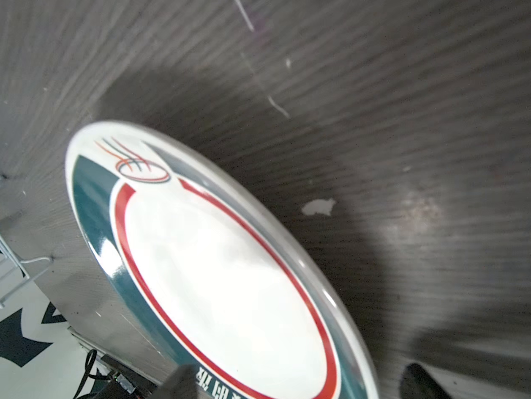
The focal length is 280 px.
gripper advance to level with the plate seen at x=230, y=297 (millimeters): 40
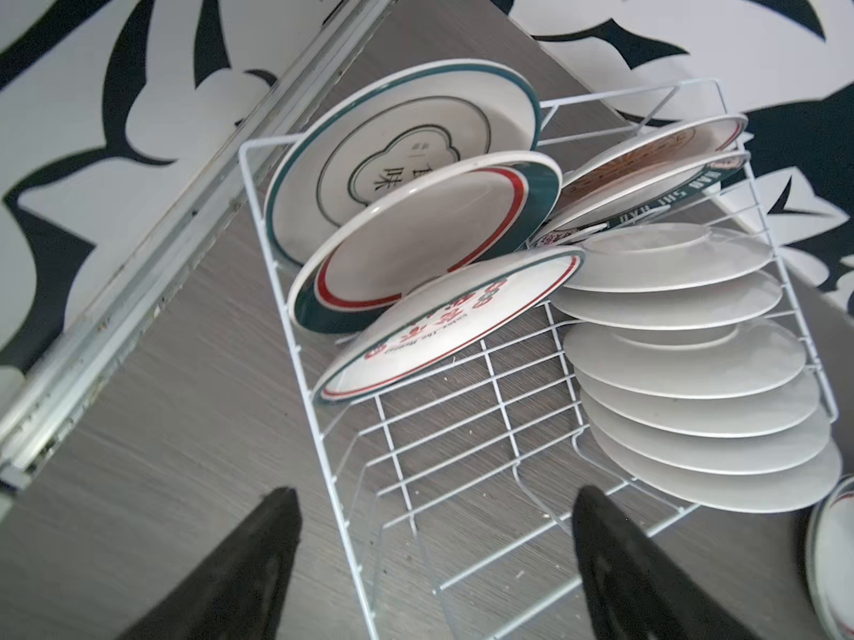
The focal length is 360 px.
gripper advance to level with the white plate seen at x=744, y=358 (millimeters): 158
